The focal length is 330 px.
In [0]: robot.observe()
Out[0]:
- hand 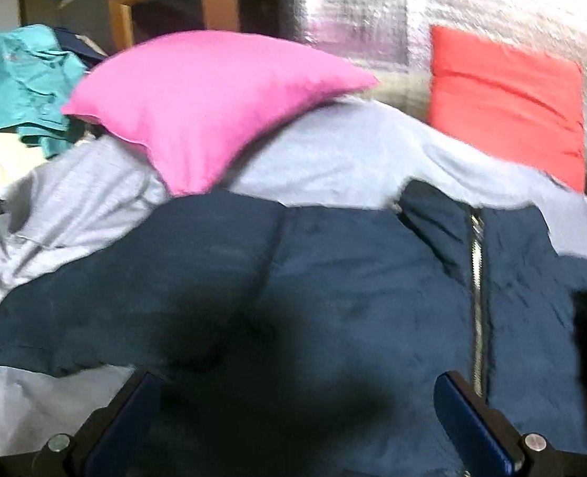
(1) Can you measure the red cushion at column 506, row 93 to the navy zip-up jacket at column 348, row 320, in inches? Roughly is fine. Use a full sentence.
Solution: The red cushion at column 506, row 93 and the navy zip-up jacket at column 348, row 320 sit about 25 inches from each other.
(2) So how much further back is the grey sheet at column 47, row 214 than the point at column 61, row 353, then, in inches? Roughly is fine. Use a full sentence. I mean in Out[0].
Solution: Compared with the point at column 61, row 353, the grey sheet at column 47, row 214 is farther from the lens by 8 inches.
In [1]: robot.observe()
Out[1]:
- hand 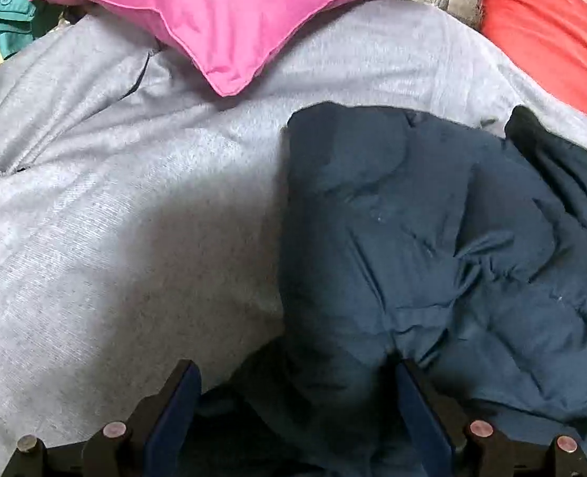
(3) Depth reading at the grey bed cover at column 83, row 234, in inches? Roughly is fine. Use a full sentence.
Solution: The grey bed cover at column 83, row 234 lies at roughly 6 inches from the camera.
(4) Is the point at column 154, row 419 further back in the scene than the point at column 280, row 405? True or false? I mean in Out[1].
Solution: False
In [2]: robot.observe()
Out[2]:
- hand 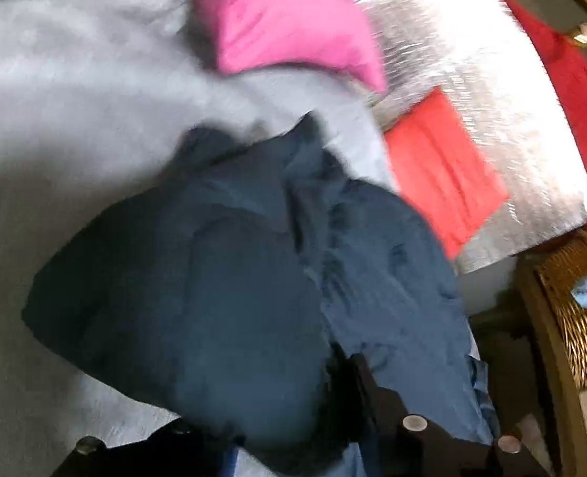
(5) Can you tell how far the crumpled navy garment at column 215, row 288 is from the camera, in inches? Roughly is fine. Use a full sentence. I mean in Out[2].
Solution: The range from the camera to the crumpled navy garment at column 215, row 288 is 3 inches.
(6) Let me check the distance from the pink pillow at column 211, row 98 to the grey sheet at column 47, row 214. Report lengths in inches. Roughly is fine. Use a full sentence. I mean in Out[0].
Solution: The segment joining the pink pillow at column 211, row 98 and the grey sheet at column 47, row 214 has a length of 12 inches.
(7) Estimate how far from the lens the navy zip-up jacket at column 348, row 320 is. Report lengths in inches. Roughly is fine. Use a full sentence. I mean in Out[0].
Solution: The camera is separated from the navy zip-up jacket at column 348, row 320 by 9 inches.
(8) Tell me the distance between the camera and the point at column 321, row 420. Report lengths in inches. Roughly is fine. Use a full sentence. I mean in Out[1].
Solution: The distance from the camera to the point at column 321, row 420 is 4 inches.
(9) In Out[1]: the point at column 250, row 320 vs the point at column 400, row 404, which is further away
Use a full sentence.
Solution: Of the point at column 250, row 320 and the point at column 400, row 404, the one farther from the camera is the point at column 250, row 320.
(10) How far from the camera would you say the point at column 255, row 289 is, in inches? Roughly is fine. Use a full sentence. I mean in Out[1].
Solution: Relative to the camera, the point at column 255, row 289 sits at a depth of 6 inches.
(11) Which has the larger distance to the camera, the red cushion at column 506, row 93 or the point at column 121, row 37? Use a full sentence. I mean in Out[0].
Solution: Comparing how far the red cushion at column 506, row 93 and the point at column 121, row 37 are from the camera, the farther is the point at column 121, row 37.
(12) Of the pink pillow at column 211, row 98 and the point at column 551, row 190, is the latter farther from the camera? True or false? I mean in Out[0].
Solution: True
